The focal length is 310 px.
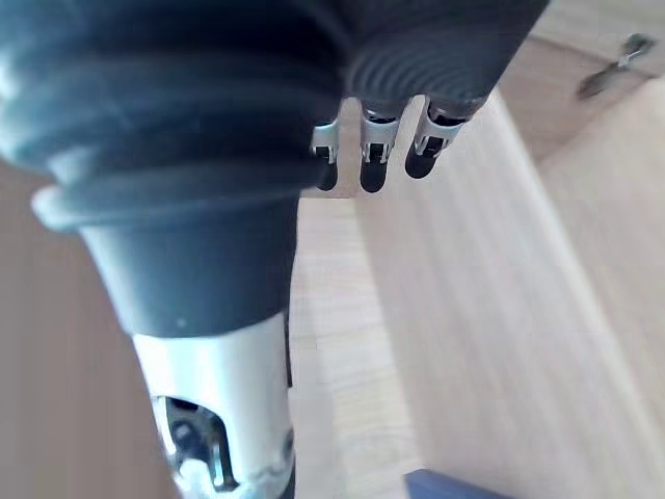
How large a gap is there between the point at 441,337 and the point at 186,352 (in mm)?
417

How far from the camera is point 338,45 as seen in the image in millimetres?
61

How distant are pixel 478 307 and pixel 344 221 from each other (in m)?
0.38

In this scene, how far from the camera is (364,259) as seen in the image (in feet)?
2.04

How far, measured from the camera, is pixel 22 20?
0.129 feet

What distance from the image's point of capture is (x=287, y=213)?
0.06 metres

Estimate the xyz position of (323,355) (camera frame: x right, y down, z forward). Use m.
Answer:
(-0.001, 0.166, 0.554)

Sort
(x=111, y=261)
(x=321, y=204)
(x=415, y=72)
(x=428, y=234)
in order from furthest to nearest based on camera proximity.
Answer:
(x=321, y=204) → (x=428, y=234) → (x=415, y=72) → (x=111, y=261)

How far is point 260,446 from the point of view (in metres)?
0.07

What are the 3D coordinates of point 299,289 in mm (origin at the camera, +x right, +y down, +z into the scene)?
(-47, 53, 590)

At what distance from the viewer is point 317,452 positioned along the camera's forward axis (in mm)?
491

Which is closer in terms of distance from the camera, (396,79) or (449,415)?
(396,79)

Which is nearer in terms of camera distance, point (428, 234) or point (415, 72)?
point (415, 72)

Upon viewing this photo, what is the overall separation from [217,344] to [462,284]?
36.1cm

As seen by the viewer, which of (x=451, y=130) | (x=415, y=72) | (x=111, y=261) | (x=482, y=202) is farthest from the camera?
(x=482, y=202)

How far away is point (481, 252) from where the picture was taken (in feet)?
1.11

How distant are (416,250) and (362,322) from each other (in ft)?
0.68

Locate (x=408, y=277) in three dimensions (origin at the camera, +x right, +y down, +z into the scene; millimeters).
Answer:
(130, 24, 480)

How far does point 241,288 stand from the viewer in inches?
2.42

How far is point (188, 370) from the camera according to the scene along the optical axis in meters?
0.06

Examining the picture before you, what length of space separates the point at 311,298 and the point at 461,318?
283 millimetres

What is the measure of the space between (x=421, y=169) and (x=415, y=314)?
0.34m

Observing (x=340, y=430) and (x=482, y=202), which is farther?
(x=340, y=430)
